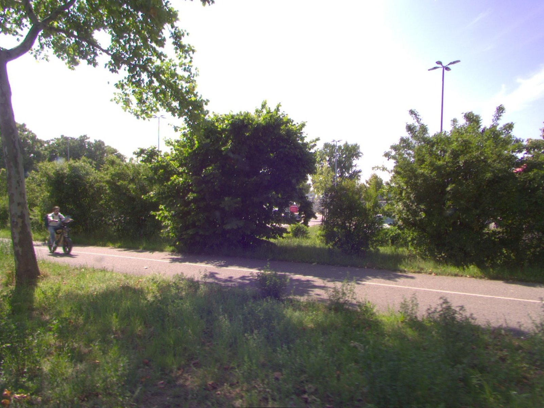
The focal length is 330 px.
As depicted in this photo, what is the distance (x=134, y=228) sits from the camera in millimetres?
15689

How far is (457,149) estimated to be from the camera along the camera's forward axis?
27.6 feet

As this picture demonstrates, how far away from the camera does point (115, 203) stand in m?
15.4

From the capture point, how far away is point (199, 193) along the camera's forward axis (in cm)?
1261

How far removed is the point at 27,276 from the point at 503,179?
425 inches

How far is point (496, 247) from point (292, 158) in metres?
6.18

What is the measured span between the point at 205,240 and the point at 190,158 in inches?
114

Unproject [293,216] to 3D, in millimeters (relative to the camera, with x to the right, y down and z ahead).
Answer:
(893, 494, 14221)

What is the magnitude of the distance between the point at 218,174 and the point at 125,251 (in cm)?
477

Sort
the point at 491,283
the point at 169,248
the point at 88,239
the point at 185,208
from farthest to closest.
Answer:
the point at 88,239
the point at 169,248
the point at 185,208
the point at 491,283

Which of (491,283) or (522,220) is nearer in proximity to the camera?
(491,283)

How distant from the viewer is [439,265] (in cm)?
861

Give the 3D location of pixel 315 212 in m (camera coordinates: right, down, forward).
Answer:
(1.70, 0.32, 13.14)

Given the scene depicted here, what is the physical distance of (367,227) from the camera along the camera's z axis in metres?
10.2

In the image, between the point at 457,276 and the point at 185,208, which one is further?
the point at 185,208

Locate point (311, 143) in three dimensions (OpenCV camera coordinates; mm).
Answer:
(1587, -2326, 13553)

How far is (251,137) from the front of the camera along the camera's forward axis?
11.0m

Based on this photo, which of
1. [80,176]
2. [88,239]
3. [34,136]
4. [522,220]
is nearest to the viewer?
[522,220]

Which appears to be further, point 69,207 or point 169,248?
point 69,207

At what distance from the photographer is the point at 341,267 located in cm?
886

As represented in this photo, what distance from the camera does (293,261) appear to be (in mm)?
9820

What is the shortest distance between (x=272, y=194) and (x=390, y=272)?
423 centimetres

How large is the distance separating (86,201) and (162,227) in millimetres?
6767
